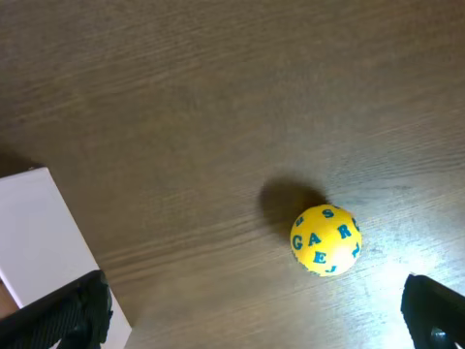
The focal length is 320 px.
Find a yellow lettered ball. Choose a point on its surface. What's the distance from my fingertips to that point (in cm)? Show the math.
Where the fingertips would meet: at (260, 288), depth ≈ 9.5 cm
Yellow lettered ball: at (325, 237), depth ≈ 26.5 cm
Forward = object depth − fingertip depth = 26.5 − 9.5 = 17.0 cm
Right of the fingertips ≈ 5.4 cm
Down from the fingertips ≈ 2.0 cm
Straight-line distance = √(forward² + right² + down²) = √(17.0² + 5.4² + 2.0²) = 17.9 cm
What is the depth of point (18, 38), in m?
0.272
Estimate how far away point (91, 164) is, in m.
0.294
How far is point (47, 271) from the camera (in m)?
0.238
